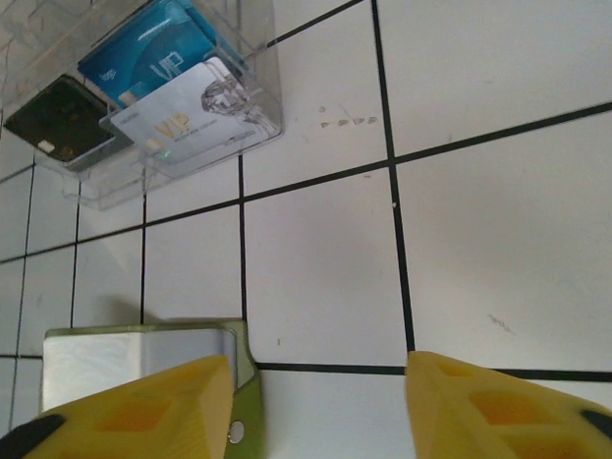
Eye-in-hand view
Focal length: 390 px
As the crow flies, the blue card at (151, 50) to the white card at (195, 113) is 3.8 centimeters.
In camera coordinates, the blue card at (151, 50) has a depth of 20.5 centimeters.
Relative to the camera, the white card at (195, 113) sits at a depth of 22.4 centimeters.
